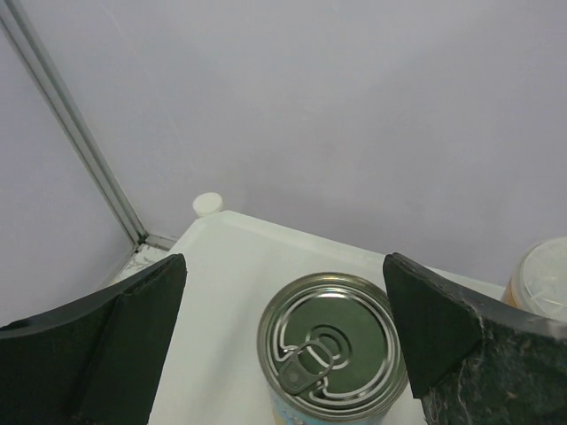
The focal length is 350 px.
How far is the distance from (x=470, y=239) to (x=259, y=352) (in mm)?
389

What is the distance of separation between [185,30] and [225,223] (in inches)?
9.59

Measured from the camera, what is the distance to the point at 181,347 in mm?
295

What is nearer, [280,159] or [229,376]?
[229,376]

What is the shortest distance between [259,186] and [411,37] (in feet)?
1.008

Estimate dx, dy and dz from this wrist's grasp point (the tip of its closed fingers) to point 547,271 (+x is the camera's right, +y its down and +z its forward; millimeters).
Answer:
(133, 9, 24)

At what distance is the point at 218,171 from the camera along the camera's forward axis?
1.882ft

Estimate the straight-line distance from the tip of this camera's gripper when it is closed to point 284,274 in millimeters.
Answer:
197

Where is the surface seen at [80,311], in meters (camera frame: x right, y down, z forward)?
(-0.051, 0.023, 0.085)

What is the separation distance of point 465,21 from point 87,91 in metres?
0.550

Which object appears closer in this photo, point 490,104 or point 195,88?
point 490,104

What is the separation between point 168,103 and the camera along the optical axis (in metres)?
0.511

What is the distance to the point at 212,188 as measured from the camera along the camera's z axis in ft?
2.004

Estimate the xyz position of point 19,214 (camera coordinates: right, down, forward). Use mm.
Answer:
(-450, -3, 578)

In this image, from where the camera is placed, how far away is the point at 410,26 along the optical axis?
0.327 m

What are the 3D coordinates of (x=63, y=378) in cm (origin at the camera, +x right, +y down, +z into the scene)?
(-4.5, 3.3, 6.9)

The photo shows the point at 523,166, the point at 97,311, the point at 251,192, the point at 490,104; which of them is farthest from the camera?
the point at 251,192

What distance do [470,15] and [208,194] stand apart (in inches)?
12.67

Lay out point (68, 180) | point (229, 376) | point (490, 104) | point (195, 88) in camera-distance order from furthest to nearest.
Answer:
point (68, 180) → point (195, 88) → point (490, 104) → point (229, 376)

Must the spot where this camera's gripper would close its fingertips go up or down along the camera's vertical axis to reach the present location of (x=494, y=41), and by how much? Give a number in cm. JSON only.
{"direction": "up", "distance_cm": 17.7}

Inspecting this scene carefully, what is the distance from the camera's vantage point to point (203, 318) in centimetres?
31.4

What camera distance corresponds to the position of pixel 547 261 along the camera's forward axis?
0.580ft

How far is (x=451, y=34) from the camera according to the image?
31.8cm

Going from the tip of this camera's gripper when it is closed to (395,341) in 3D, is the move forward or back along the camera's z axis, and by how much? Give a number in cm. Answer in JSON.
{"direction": "forward", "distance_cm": 4.0}

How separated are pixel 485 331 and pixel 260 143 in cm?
44.9

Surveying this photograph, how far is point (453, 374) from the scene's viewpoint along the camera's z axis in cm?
8.8

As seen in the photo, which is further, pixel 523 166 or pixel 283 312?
pixel 523 166
